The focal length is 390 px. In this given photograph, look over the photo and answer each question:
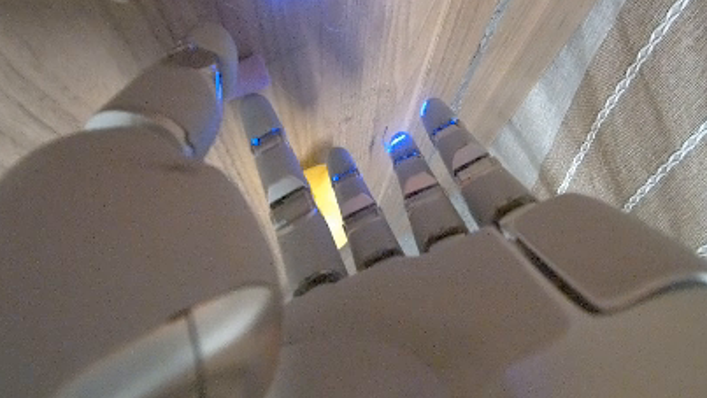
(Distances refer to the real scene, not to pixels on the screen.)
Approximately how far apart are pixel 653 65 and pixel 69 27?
568 mm

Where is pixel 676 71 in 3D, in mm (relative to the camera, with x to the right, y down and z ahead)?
(381, -139, 430)

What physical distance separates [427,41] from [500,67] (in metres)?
0.191

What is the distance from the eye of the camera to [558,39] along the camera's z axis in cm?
46.6

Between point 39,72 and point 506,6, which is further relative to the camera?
point 506,6

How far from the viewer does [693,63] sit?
16.17 inches

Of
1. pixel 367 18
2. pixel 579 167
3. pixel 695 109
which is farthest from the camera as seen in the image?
pixel 579 167

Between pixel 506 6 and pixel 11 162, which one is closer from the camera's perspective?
pixel 11 162

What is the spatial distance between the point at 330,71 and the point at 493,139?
606 mm

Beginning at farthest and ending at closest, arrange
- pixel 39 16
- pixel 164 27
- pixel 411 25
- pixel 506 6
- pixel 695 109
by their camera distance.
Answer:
pixel 695 109
pixel 506 6
pixel 411 25
pixel 164 27
pixel 39 16

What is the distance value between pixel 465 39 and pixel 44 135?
0.839ft

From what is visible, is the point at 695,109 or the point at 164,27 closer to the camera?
the point at 164,27

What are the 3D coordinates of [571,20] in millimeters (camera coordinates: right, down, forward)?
(260, -196, 438)

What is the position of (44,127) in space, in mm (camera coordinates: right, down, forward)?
(-98, -22, 130)

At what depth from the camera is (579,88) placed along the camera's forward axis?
0.547 meters

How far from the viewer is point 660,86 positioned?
454 mm

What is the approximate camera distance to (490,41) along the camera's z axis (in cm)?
31.9

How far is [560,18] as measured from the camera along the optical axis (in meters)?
0.405

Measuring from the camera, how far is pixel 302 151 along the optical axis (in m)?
0.258

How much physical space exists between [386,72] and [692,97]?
1.381 feet

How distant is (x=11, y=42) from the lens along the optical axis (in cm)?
10.4

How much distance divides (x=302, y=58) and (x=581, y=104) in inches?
20.90

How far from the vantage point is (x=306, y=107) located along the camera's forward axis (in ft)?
0.718
